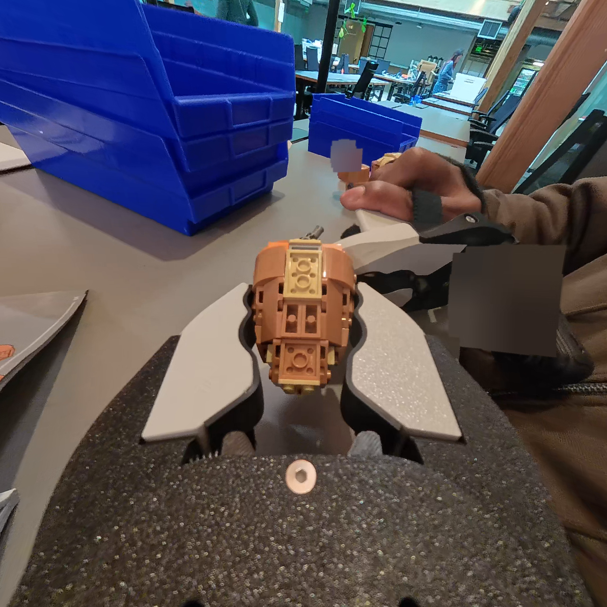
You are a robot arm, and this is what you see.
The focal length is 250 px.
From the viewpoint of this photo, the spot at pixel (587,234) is 25 cm away.
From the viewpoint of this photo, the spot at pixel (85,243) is 26 cm away.
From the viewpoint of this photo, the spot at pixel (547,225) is 26 cm away.
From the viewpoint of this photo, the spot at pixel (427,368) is 8 cm away.
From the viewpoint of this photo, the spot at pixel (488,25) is 470 cm away.
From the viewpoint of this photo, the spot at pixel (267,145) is 32 cm away.
